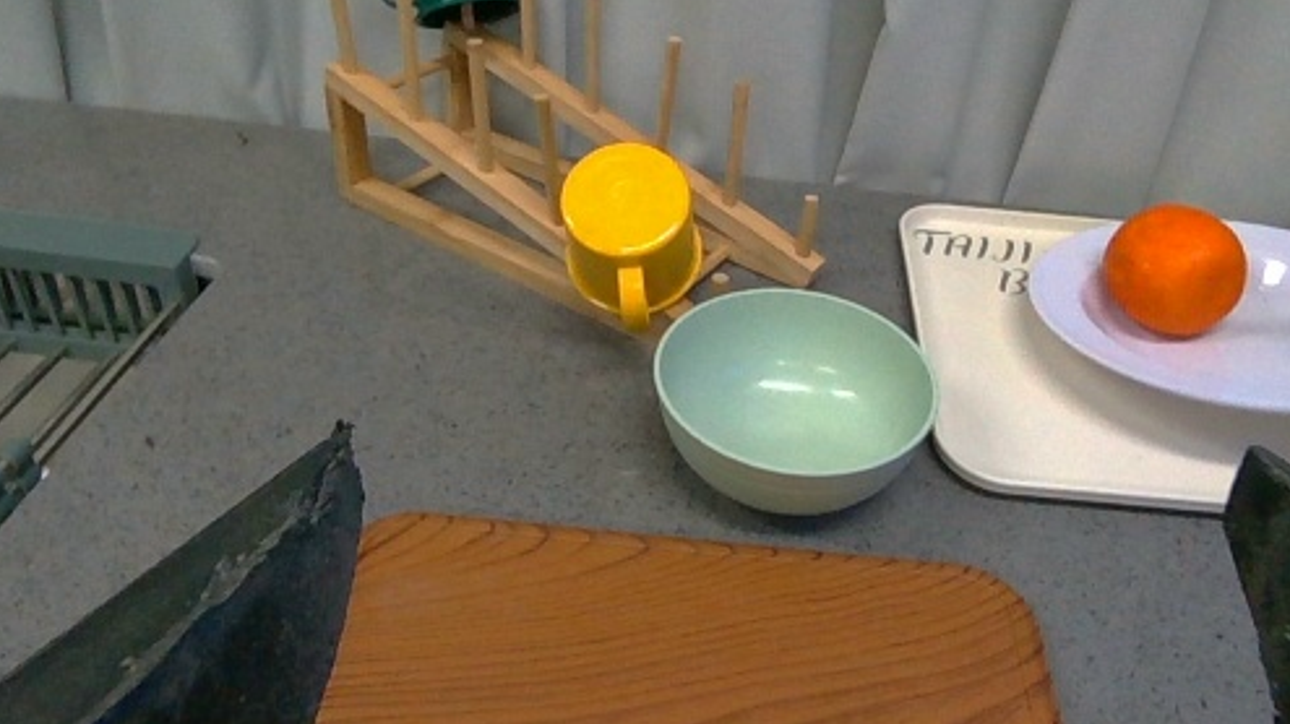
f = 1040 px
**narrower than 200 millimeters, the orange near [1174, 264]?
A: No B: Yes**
B

